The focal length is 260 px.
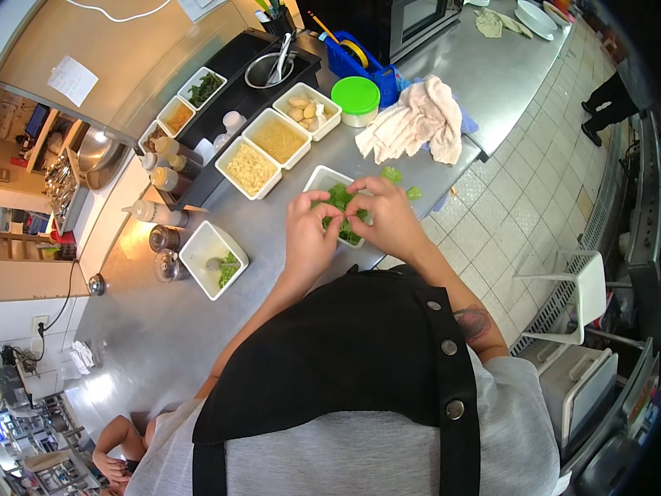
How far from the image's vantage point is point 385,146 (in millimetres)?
501

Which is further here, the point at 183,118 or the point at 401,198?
the point at 183,118

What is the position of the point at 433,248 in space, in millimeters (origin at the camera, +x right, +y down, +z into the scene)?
(141, 0, 328)

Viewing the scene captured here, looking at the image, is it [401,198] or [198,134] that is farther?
[198,134]

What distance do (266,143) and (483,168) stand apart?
138.4 centimetres

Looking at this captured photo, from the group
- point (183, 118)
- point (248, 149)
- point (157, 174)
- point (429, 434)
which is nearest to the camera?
point (429, 434)

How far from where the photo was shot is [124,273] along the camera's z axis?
625 millimetres

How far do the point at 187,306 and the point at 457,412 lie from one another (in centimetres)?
64.6

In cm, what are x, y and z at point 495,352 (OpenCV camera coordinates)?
(25.0, 14.7, 29.4)

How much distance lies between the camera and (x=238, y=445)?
0.444 ft

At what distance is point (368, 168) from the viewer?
20.66 inches

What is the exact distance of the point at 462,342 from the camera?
17.8 cm

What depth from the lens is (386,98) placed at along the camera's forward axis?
1.628 feet

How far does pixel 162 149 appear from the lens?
431 mm

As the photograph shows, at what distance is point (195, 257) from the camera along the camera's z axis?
1.733 ft

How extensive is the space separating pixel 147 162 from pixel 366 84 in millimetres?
503

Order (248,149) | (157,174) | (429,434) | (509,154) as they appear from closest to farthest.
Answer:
(429,434) → (157,174) → (248,149) → (509,154)

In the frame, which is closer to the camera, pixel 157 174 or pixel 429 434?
pixel 429 434

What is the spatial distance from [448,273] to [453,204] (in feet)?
3.785

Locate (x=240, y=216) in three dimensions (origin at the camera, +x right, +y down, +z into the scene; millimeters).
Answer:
(-201, -73, 544)

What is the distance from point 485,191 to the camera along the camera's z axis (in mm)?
1293

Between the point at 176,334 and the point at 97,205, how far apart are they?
0.646m

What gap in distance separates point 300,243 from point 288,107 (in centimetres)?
36.6
